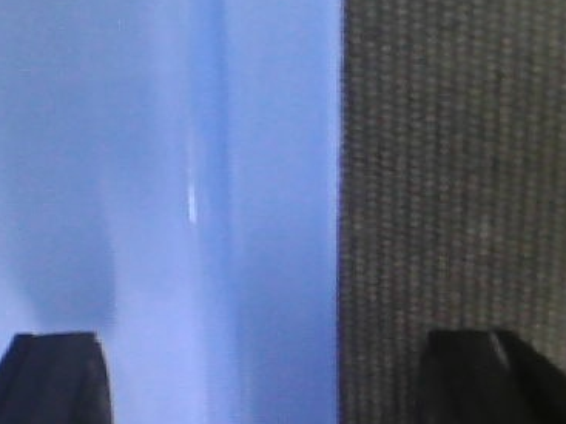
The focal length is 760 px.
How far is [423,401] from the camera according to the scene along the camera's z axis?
11.3 centimetres

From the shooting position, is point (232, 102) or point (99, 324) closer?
point (232, 102)

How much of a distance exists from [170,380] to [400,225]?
49mm

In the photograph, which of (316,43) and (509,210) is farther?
(509,210)

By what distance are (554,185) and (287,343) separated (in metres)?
0.054

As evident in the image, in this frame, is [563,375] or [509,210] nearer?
[563,375]

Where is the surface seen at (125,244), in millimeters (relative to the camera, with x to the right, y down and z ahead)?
(-26, 5, 126)

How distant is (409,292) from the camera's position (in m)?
0.139

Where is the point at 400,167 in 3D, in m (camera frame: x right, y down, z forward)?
(0.020, -0.008, 0.131)

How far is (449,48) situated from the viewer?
0.124m

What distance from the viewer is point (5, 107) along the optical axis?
11.8 centimetres

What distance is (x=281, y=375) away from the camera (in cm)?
11.4

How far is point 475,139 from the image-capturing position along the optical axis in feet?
0.425

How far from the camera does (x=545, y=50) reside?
0.407 feet

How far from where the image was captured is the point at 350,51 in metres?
0.125

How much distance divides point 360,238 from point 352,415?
3.5 cm

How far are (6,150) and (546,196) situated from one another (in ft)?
0.295

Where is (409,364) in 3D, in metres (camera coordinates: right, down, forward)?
(0.023, 0.028, 0.143)

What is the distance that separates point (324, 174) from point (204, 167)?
0.93 inches

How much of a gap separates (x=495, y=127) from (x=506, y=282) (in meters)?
0.028

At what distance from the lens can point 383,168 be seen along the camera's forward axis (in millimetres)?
132
